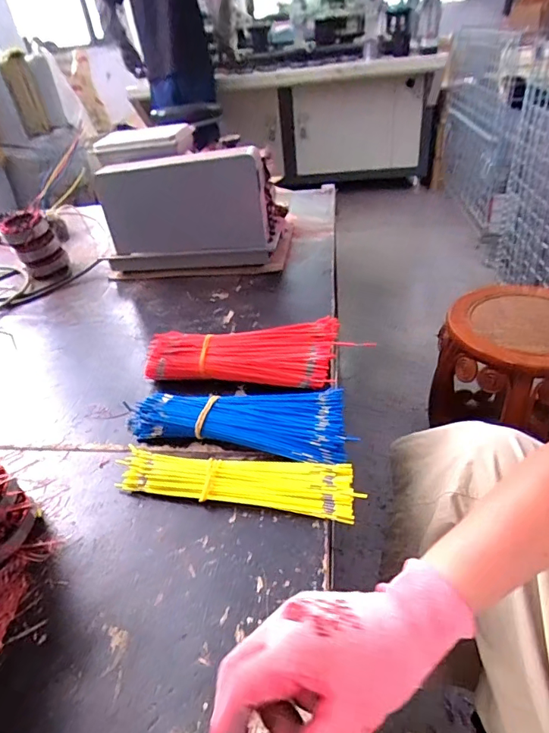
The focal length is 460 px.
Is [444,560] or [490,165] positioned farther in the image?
[490,165]

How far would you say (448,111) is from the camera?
6.902ft

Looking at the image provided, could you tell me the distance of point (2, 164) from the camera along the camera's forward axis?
1936mm

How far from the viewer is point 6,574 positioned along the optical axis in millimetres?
420

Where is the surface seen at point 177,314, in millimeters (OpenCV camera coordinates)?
(-160, -86, 755)

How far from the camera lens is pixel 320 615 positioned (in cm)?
25.9

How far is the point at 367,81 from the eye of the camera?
88.61 inches

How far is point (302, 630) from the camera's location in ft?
0.82

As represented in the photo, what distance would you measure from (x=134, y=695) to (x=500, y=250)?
61.77 inches

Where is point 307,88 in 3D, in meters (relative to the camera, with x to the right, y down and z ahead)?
(0.176, -1.481, 2.436)

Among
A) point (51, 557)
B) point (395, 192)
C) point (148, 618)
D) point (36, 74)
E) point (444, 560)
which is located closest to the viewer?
point (444, 560)

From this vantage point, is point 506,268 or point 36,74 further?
point 36,74

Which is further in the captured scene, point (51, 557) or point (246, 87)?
point (246, 87)

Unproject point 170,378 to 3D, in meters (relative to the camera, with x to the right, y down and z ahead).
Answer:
(-0.136, 0.015, 0.601)

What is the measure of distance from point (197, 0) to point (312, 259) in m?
2.04

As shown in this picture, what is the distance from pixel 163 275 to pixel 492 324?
669 millimetres

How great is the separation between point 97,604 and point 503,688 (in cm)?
38.0

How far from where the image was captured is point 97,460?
0.52 m

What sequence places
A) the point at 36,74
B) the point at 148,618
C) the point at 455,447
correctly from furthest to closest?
the point at 36,74 → the point at 455,447 → the point at 148,618

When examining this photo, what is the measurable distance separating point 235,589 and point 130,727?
11.4 centimetres

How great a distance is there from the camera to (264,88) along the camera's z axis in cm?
245.8

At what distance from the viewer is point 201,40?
2333mm

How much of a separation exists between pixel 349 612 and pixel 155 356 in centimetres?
41.6
